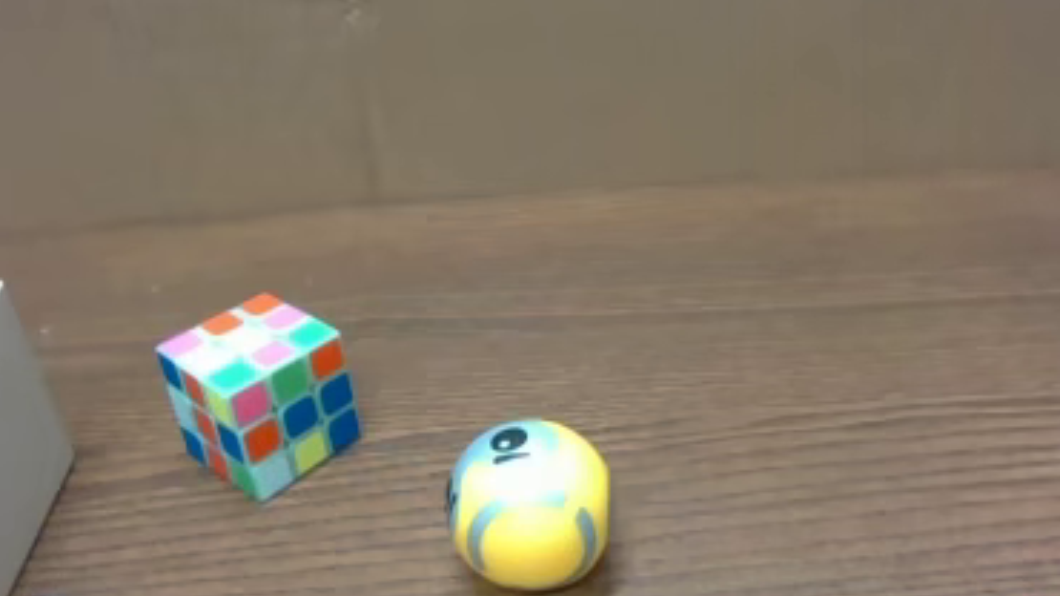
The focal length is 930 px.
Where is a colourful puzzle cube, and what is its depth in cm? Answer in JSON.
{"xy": [253, 365], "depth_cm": 36.7}
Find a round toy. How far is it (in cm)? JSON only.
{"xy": [528, 485], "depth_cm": 30.1}
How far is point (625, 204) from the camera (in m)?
0.600
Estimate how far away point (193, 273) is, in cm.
56.9
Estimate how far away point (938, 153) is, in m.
0.605
